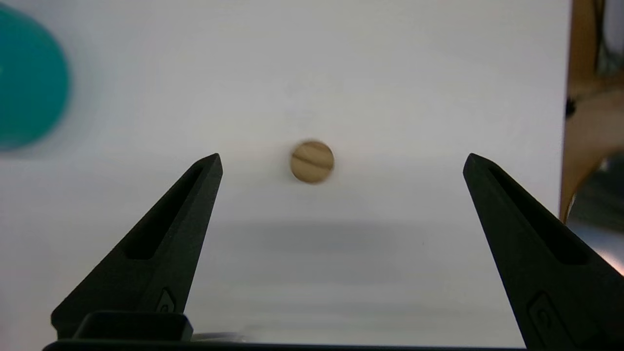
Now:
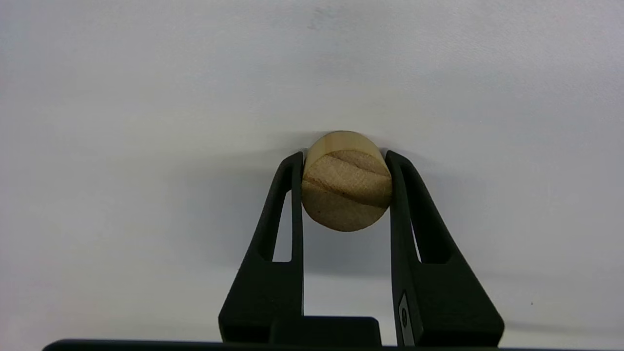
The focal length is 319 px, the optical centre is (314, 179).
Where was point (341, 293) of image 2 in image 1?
[306, 252]
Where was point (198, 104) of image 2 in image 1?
[223, 137]
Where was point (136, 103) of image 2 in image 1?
[188, 138]
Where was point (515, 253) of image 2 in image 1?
[405, 214]
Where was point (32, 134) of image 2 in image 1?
[124, 160]
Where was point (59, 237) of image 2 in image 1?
[122, 228]
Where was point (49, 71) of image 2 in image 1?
[143, 124]
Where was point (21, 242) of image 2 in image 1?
[94, 234]
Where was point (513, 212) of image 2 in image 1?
[397, 188]
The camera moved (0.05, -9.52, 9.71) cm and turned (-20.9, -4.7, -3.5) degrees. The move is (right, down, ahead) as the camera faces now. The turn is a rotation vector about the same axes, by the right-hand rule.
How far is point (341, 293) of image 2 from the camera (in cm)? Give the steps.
In image 1: (306, 252)
Lens distortion: small
Without the rotation = (306, 252) rotated by (20.9, 4.7, 3.5) degrees = (332, 134)
Disparity in y = 134 - 293 = -159 px
Pixels from centre = 134 - 179 = -45 px
Depth = (focal length × move down - pixels from centre × move ahead) / disparity = (319 × (-9.52) - (-45) × 9.71) / (-159) = (-3036.88 - (-436.95)) / (-159) = -2599.93 / (-159) = 16.4 cm
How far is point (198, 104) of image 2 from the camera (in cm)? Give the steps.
In image 1: (223, 137)
Lens distortion: small
Without the rotation = (223, 137) rotated by (20.9, 4.7, 3.5) degrees = (248, 3)
Disparity in y = 3 - 104 = -101 px
Pixels from centre = 3 - 179 = -176 px
Depth = (focal length × move down - pixels from centre × move ahead) / disparity = (319 × (-9.52) - (-176) × 9.71) / (-101) = (-3036.88 - (-1708.96)) / (-101) = -1327.92 / (-101) = 13.1 cm
